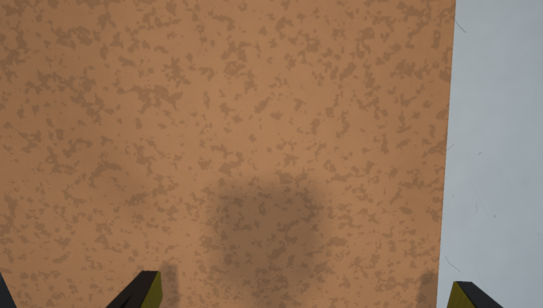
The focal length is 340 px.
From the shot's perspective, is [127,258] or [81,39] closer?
[81,39]

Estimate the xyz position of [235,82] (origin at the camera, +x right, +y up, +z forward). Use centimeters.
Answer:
(-1.1, 2.2, 10.2)

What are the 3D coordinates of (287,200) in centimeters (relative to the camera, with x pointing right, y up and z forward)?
(0.5, -1.6, 11.6)

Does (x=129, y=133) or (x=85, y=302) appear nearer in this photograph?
(x=129, y=133)

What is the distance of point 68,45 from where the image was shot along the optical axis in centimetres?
9.8

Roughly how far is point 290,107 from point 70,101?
0.067 m

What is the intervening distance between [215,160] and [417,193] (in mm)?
69

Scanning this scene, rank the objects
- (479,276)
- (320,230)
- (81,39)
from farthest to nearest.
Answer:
(479,276) > (320,230) > (81,39)

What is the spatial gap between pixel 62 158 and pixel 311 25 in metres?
0.088

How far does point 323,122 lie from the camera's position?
10.7 centimetres

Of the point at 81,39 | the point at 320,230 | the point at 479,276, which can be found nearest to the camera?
the point at 81,39

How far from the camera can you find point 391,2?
0.096m

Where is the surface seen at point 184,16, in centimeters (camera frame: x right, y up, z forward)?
(-2.5, 3.9, 9.6)

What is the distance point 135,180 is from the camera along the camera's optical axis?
11.2cm

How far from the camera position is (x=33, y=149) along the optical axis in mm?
108

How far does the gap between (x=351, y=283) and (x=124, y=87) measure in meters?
0.105

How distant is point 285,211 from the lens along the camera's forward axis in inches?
4.62

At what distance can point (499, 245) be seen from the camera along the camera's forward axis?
22.4 cm

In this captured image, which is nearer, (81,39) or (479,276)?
(81,39)

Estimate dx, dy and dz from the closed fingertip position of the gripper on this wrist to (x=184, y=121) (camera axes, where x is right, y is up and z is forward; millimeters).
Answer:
(-38, 51, 2)

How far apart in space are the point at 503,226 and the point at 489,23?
5.00 inches

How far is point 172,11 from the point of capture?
9.5 cm

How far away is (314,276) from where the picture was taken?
12.7 centimetres

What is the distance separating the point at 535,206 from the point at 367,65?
0.188 metres

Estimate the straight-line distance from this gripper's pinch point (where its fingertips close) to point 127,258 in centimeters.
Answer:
6.5

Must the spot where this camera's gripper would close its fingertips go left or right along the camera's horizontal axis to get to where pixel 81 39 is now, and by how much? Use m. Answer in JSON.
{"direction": "left", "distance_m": 0.065}

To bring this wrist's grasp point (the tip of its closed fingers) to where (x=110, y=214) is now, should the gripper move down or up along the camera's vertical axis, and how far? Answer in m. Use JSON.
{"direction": "up", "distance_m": 0.021}
